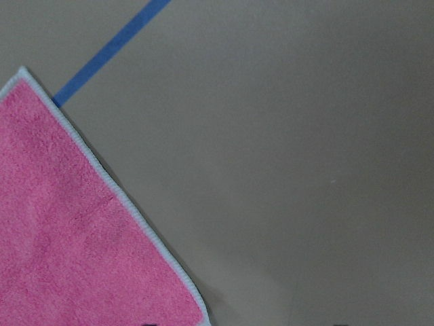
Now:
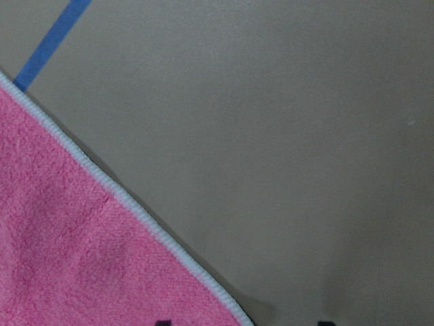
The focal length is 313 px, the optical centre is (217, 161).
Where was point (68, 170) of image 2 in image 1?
[85, 172]
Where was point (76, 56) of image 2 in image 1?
[102, 89]
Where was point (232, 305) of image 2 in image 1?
[192, 287]
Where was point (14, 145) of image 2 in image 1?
[47, 146]
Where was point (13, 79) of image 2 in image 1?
[52, 97]
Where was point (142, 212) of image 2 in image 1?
[135, 212]
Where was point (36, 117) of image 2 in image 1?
[66, 129]
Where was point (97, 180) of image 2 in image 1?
[105, 183]
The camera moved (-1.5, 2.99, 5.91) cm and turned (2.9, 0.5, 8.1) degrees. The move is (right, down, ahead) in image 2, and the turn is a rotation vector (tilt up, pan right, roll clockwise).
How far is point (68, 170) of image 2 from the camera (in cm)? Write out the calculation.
Same point in image 1: (85, 172)
Lens distortion: small
Corrected for the turn = (85, 172) rotated by (-2.9, -0.5, -8.1) degrees = (85, 207)
Parallax in y = 207 − 170 = 37 px
Pixels from centre = 207 − 161 = 46 px
Depth = (focal length × move down − pixels from centre × move ahead) ÷ parallax = (313 × 2.99 − 46 × 5.91) ÷ 37 = (935.87 − 271.86) ÷ 37 = 664.01 ÷ 37 = 17.9 cm
